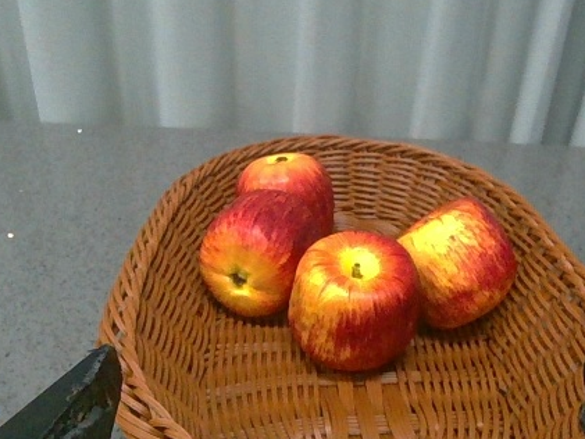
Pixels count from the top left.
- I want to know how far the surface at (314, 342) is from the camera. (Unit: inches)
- 10.8 inches
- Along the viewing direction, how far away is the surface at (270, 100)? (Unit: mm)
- 673 millimetres
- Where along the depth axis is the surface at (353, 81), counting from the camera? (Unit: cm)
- 65.9 centimetres
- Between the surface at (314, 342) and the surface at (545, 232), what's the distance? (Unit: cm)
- 15.4 centimetres
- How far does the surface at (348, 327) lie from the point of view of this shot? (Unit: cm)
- 26.4 centimetres
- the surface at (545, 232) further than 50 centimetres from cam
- no
